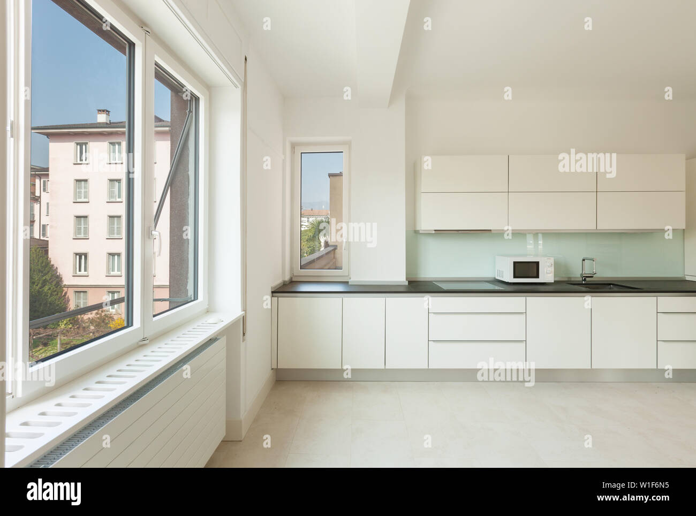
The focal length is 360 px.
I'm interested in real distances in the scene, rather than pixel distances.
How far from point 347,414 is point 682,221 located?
362 cm

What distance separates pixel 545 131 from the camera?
381cm

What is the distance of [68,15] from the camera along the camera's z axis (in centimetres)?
128

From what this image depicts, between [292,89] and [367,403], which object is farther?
[292,89]

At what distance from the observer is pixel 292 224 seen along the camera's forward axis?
13.0ft

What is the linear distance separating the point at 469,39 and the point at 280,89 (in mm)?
1781

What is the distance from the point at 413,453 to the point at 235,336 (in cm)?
132

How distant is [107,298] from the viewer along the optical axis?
1521 millimetres

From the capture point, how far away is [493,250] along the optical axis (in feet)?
12.7

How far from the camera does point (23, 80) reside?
1062 mm

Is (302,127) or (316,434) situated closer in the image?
(316,434)

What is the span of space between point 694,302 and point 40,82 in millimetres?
4627

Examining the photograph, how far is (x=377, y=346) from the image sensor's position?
3297 millimetres

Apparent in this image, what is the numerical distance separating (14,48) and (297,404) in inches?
102

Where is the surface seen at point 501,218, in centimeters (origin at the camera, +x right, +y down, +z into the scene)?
(148, -38, 352)

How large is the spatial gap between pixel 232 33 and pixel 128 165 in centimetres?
116

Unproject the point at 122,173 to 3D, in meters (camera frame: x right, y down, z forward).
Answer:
(-0.99, -0.37, 1.60)

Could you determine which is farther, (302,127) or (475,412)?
(302,127)

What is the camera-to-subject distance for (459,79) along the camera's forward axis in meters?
3.29

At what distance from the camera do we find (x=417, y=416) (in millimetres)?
2666

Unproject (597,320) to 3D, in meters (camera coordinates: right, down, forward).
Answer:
(2.22, 0.56, 3.24)
